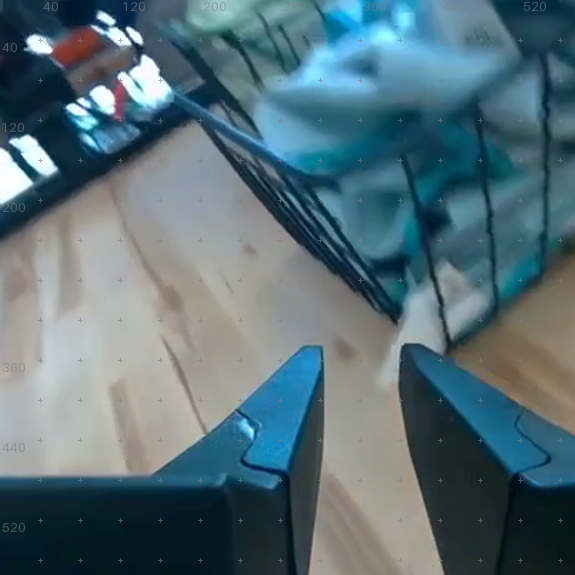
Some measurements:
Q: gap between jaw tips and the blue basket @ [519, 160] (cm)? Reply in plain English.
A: Looks like 11.8 centimeters.
